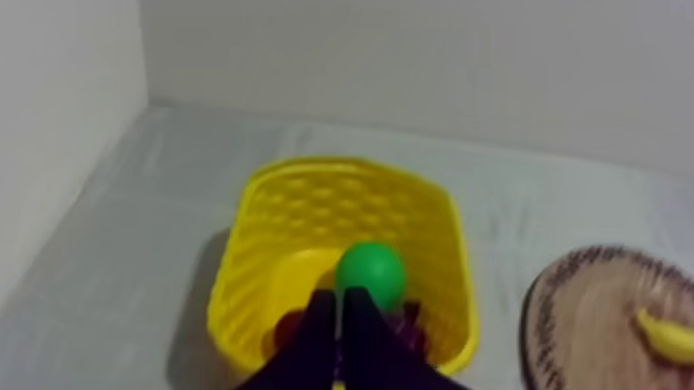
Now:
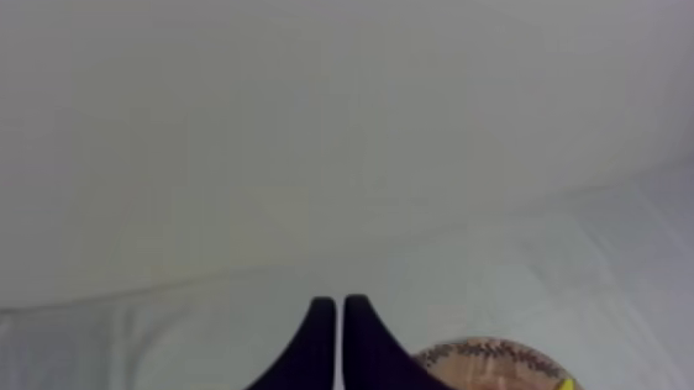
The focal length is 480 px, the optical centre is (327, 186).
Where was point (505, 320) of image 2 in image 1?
[660, 228]
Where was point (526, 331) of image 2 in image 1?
[679, 245]
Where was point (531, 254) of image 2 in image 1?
[686, 190]
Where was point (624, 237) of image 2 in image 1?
out of view
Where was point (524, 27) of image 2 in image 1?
out of view
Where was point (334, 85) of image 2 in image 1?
out of view
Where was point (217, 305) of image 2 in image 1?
[378, 131]
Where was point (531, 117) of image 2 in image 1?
out of view
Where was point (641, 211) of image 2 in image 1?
out of view
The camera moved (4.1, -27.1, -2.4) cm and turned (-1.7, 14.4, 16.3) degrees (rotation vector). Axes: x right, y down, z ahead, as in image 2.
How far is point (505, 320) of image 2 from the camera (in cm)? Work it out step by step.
Match in image 1: (660, 228)
Lens distortion: too large to triangulate
Estimated depth ≈ 66.2 cm
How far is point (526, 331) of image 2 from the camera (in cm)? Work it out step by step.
Match in image 1: (679, 245)
Lens distortion: too large to triangulate
Estimated depth ≈ 64.5 cm
